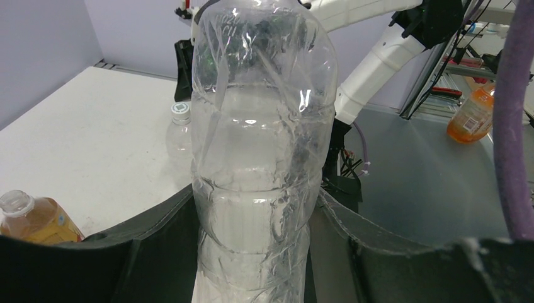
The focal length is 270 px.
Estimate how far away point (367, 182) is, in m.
0.648
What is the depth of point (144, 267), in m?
0.072
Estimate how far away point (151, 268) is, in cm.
7.7
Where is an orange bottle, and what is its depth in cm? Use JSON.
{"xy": [471, 121], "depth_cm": 73.0}
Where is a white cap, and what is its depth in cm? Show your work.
Location: (181, 108)
Edge pixels: (181, 101), (181, 124)
Size in pixels = 124 - 101 = 23 px
Real size ~ 3.7 cm
Distance from the camera = focal length * real size / size in pixels = 270 * 3.7 / 23 = 43.4 cm
